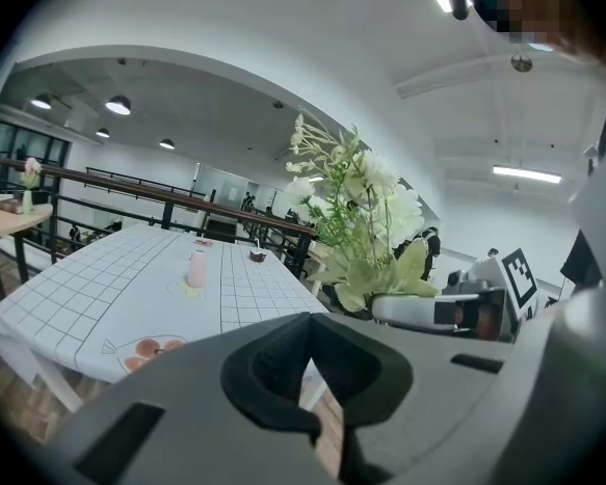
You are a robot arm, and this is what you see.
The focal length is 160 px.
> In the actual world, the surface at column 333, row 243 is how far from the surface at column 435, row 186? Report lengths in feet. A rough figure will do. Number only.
13
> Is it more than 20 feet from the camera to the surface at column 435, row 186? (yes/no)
No.
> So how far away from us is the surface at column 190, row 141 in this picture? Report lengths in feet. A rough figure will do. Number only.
13
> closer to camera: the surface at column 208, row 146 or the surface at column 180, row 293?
surface at column 180, row 293
